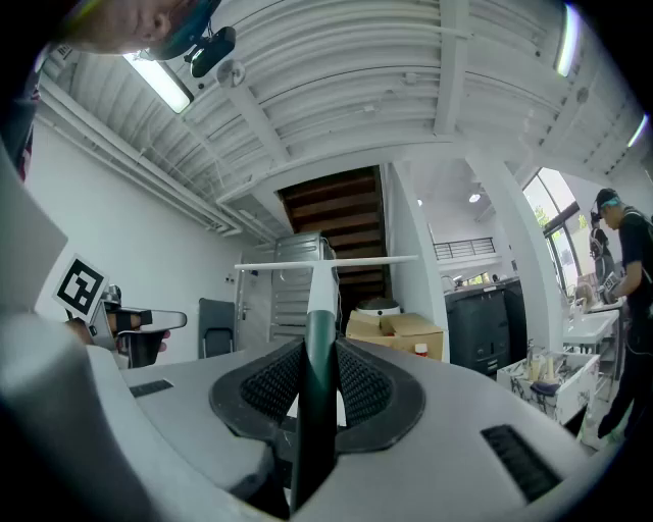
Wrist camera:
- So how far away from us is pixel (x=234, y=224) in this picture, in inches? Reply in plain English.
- Pixel (x=234, y=224) sits 80.5 in from the camera.
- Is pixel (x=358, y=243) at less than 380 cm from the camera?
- Yes.
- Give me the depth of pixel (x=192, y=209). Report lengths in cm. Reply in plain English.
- Relative to the camera, pixel (x=192, y=209) sits at a depth of 165.7 cm.
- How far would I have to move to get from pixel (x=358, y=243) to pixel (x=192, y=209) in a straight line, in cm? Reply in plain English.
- Pixel (x=358, y=243) and pixel (x=192, y=209) are 239.7 cm apart.
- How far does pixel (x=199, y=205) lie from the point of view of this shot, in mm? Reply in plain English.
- Looking through the camera, pixel (x=199, y=205) is about 1580 mm away.
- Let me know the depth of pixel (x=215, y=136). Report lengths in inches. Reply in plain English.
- From the viewpoint of this photo, pixel (x=215, y=136) is 43.9 in away.
